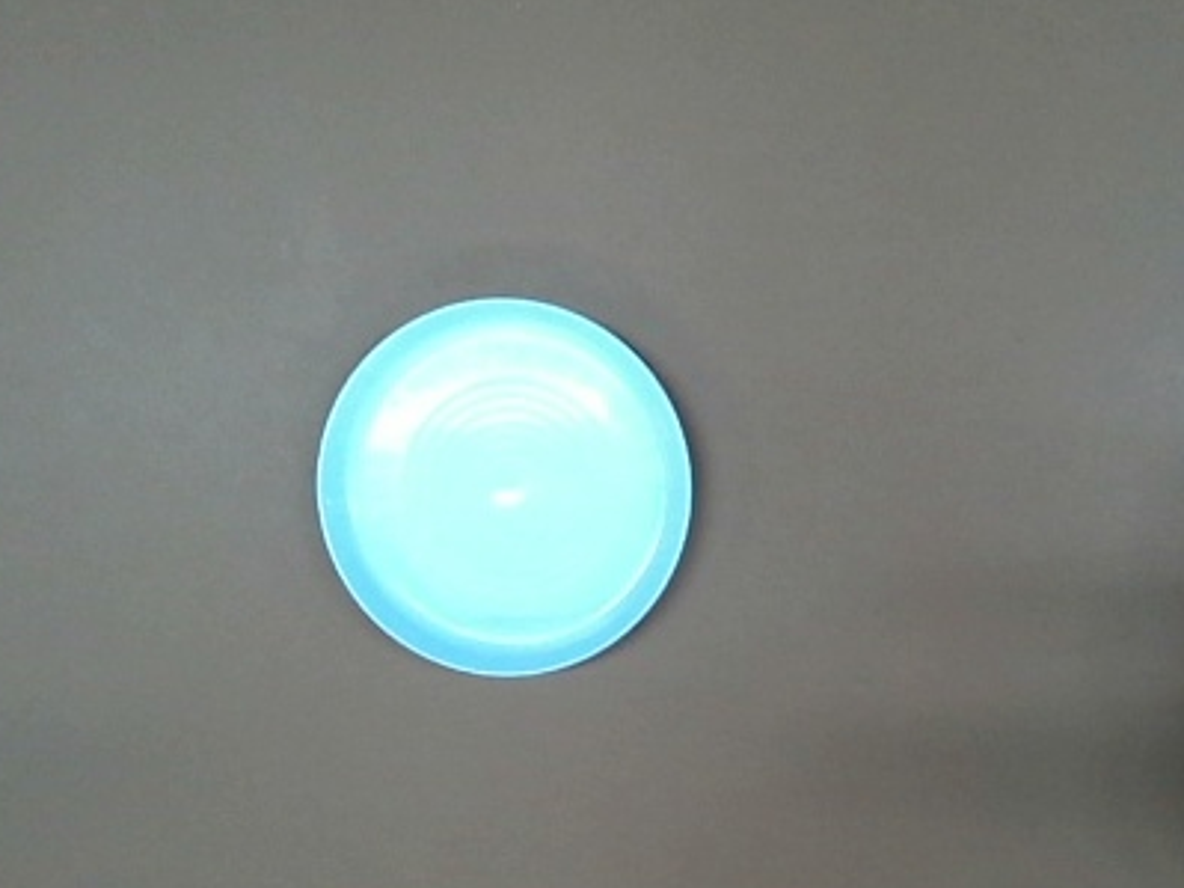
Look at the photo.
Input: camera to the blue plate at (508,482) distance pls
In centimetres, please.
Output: 57.5 centimetres
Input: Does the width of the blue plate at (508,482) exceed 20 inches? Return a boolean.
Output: false
